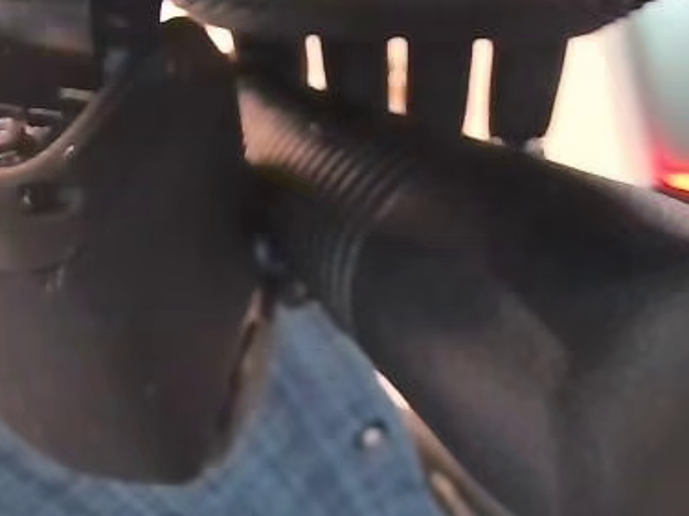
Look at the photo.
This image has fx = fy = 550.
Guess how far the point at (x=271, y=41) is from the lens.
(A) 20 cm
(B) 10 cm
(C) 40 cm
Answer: B
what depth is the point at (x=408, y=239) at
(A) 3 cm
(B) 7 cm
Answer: B
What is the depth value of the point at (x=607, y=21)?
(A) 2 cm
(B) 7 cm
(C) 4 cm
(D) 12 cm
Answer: B
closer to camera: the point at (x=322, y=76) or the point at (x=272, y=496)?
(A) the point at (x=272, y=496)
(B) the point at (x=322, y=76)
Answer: B
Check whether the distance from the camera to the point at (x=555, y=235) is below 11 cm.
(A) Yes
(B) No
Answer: A
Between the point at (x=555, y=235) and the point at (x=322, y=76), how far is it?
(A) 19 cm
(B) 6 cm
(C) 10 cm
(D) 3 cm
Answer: B
